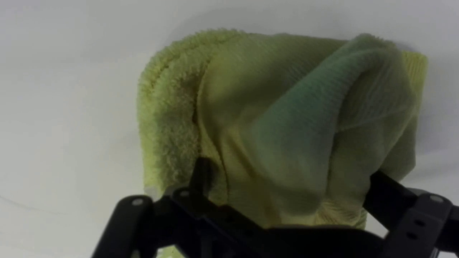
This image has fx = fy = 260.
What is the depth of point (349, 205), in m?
0.139
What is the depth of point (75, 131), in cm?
18.7
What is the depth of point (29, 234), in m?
0.209
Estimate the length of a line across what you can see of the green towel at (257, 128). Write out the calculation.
Actual size ≈ 15.8 cm
Opposite edges: (138, 124), (415, 134)
Size in the image = √((415 − 138)² + (134 − 124)²) = 277 px
